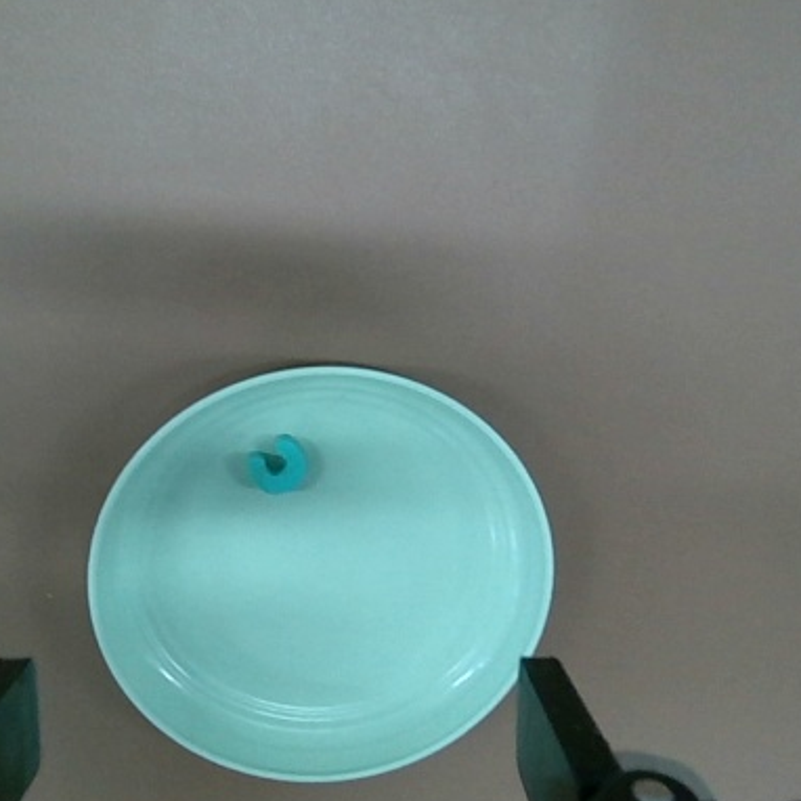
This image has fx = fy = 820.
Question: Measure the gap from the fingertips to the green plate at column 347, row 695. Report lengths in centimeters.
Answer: 23.6 cm.

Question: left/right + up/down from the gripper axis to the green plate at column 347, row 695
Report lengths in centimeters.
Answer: Right by 1.7 cm / down by 11.1 cm.

